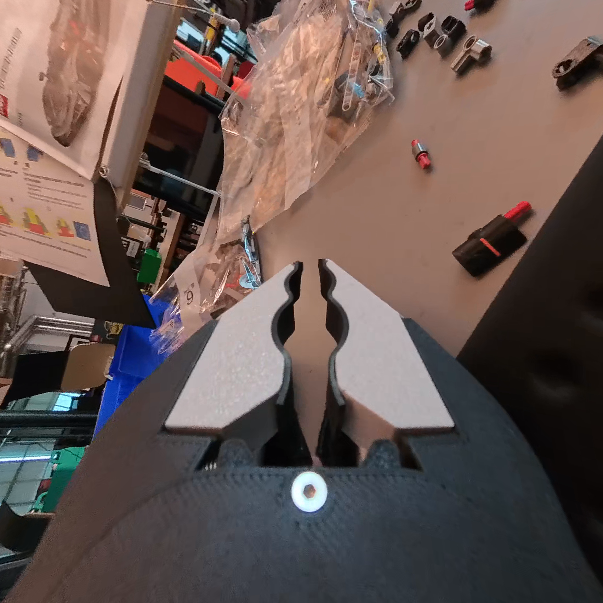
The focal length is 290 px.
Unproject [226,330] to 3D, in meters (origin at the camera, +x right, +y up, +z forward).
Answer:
(-0.023, -0.009, 0.091)

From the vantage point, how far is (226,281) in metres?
0.344

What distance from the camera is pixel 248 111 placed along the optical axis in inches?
15.22

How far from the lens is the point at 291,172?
0.301 meters

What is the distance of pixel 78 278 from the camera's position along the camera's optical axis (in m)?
0.471

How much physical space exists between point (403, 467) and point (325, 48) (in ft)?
1.187

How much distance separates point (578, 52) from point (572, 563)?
6.27 inches

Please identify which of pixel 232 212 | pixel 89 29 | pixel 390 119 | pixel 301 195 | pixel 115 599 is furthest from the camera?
pixel 232 212

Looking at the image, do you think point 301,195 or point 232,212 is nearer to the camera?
point 301,195

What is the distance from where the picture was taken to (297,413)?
0.212 m

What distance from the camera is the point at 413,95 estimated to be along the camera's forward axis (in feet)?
0.603

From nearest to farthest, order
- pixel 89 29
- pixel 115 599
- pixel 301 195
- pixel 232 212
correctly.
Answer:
pixel 115 599, pixel 301 195, pixel 89 29, pixel 232 212

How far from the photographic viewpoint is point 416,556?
0.140ft

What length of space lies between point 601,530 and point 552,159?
0.122 m

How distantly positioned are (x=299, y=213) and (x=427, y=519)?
0.271 metres

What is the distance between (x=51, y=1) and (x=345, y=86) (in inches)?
15.28

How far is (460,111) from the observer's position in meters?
0.150

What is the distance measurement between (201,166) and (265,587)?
1.475 m

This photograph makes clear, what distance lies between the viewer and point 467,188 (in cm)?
13.7

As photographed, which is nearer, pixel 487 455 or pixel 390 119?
pixel 487 455

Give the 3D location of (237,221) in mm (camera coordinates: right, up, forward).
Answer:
(-84, 107, 376)

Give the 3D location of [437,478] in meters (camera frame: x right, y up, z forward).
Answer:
(0.026, -0.034, 0.055)

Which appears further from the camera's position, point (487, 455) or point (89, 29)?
point (89, 29)
